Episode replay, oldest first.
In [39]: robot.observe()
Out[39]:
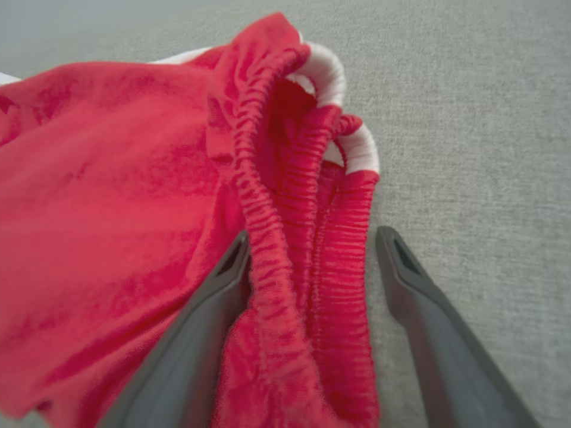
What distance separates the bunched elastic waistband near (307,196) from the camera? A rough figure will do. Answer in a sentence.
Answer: The image puts the bunched elastic waistband near (307,196) at a depth of 10 cm.
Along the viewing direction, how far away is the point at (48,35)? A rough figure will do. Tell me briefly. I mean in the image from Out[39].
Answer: The camera depth at the point at (48,35) is 33 cm.
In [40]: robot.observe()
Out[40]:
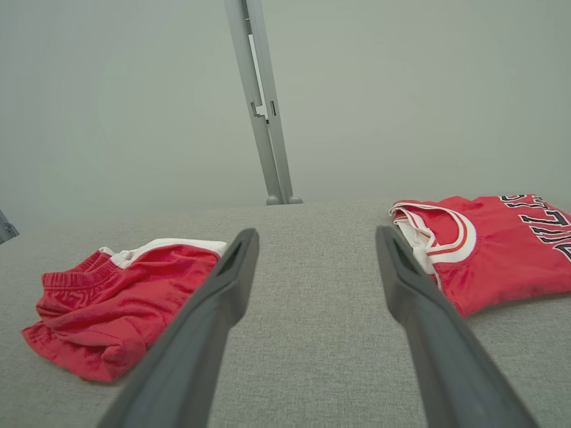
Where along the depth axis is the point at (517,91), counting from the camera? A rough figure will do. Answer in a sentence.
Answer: From the lens, the point at (517,91) is about 62 cm away.
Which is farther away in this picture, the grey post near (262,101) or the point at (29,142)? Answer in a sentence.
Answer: Between the grey post near (262,101) and the point at (29,142), the object deeper in the scene is the point at (29,142).
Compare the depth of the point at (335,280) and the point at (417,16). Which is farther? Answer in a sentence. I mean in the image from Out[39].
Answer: Checking the point at (335,280) against the point at (417,16), the farther from the camera turns out to be the point at (417,16).
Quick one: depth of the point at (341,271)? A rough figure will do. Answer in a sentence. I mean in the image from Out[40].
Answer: The camera sees the point at (341,271) at a depth of 33 cm.
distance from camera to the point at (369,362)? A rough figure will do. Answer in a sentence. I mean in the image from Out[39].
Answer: Measured from the camera, the point at (369,362) is 8 cm away.
